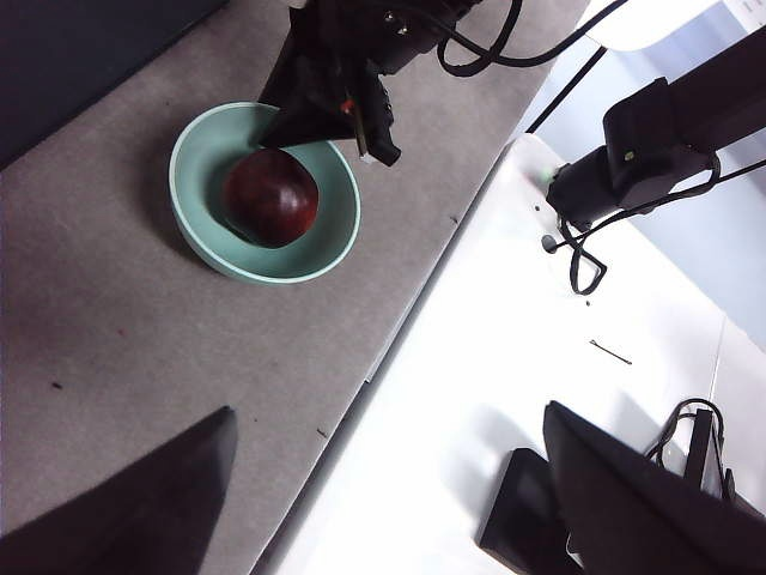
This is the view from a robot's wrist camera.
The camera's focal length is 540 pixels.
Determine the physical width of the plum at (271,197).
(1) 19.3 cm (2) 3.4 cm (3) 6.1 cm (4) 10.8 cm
(3) 6.1 cm
